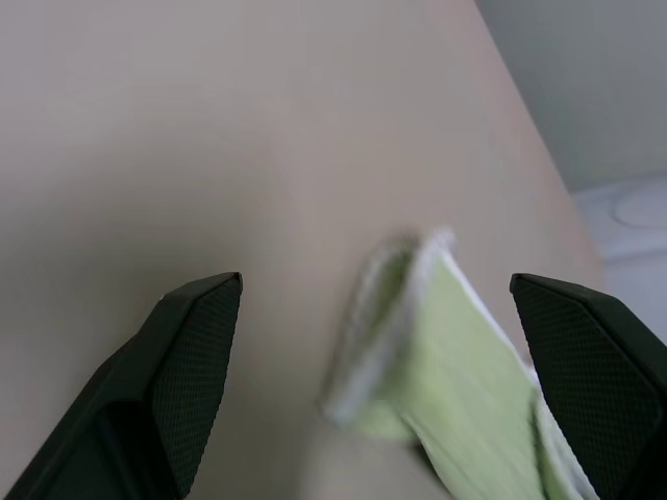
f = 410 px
**Question:** How far off is the spot at pixel 613,480 from whoever took this picture? Use a full sentence.
**Answer:** Looking through the camera, the spot at pixel 613,480 is about 2.6 inches away.

**Question:** The spot at pixel 532,319 vs the spot at pixel 611,317, which is nearer the lens? Use a full sentence.
**Answer:** Of the spot at pixel 611,317 and the spot at pixel 532,319, the one nearer the lens is the spot at pixel 611,317.

**Question:** what depth is the spot at pixel 174,433 at
Use a full sentence.
**Answer:** Relative to the camera, the spot at pixel 174,433 sits at a depth of 2.5 inches.

**Question:** The spot at pixel 182,351 is less than 4 inches from camera, true? (Y/N)
**Answer:** Y

**Question:** Please report the distance between the lens and the spot at pixel 306,369. Use a full sentence.
**Answer:** The spot at pixel 306,369 has a depth from the camera of 4.9 inches.

**Question:** Camera-to-spot at pixel 628,316 range? Use a full sentence.
**Answer:** The distance between the lens and the spot at pixel 628,316 is 2.9 inches.

